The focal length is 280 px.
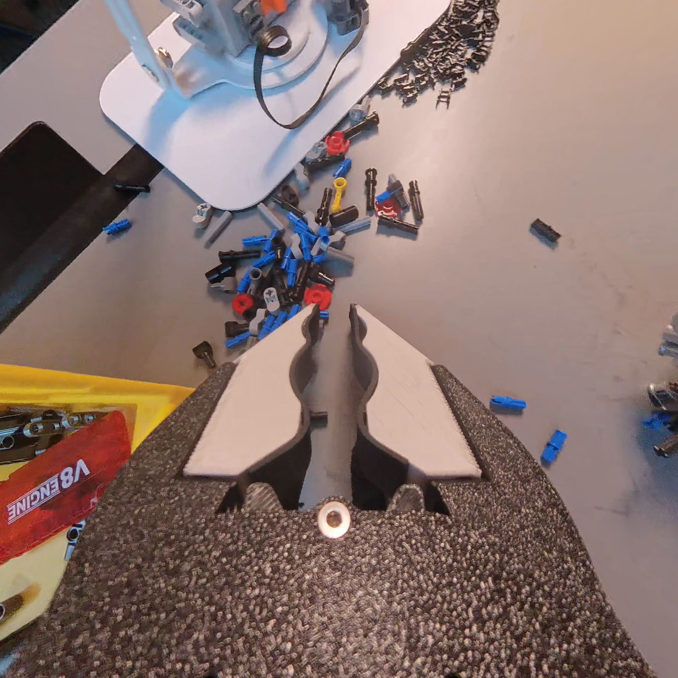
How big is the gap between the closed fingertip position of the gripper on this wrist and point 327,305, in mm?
14

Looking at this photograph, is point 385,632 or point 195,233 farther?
point 195,233

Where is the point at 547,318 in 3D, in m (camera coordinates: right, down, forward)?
(0.111, -0.011, 0.151)

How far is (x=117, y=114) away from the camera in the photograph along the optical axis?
20.3 cm

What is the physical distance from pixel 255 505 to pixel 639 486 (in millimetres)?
178

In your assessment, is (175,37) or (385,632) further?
(175,37)

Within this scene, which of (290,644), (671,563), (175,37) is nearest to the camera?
(290,644)

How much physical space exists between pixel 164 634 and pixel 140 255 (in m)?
0.203

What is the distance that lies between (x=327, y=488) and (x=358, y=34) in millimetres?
269

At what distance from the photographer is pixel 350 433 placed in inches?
5.96

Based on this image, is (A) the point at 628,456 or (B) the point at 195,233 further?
(B) the point at 195,233

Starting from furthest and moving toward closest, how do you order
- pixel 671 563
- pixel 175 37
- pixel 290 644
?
pixel 175 37
pixel 671 563
pixel 290 644

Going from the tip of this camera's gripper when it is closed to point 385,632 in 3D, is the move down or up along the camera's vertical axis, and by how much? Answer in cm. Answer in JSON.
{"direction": "down", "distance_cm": 5.5}

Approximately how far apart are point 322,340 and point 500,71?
0.204 metres

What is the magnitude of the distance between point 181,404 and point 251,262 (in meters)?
0.116

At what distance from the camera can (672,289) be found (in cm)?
14.7

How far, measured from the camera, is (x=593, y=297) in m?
0.150

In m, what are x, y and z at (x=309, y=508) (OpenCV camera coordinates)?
(-0.015, 0.087, 0.147)

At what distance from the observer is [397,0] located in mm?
194

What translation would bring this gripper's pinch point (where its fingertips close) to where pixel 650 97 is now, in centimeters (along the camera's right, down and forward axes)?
(18.2, -12.7, 1.4)

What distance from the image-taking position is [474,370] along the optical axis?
0.150 meters

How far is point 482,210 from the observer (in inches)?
6.53

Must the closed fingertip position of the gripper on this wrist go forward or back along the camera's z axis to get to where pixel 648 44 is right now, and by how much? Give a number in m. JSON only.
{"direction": "forward", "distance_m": 0.020}

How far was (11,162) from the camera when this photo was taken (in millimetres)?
211

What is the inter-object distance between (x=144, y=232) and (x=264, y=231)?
3.23 inches

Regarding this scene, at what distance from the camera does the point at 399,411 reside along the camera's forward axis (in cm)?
7.9

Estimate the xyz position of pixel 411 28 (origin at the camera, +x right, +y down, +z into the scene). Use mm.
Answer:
(48, -206, 189)
